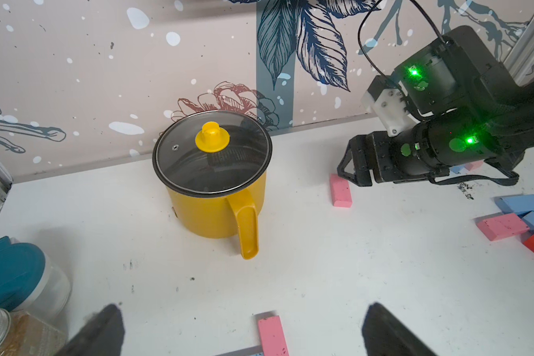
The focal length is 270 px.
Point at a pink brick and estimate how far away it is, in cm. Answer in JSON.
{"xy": [504, 226], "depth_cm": 41.1}
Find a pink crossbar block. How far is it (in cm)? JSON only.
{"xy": [270, 328], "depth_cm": 32.6}
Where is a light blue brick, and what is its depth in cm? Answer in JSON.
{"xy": [525, 203], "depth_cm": 43.8}
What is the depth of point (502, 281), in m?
0.371
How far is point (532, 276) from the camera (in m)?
0.375
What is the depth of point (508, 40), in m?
0.629
